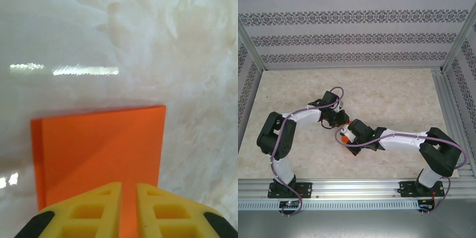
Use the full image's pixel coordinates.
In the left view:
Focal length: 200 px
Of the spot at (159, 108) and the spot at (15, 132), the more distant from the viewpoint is the spot at (159, 108).
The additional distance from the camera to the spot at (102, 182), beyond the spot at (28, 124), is 3.1 cm.
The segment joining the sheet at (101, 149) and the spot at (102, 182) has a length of 2.5 cm.
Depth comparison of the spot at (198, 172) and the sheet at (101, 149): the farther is the spot at (198, 172).
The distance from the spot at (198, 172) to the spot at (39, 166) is 17.2 cm.
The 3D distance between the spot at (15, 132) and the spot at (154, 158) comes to 10.2 cm.
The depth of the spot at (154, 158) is 15.5 cm.
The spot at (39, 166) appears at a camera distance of 10.6 cm.
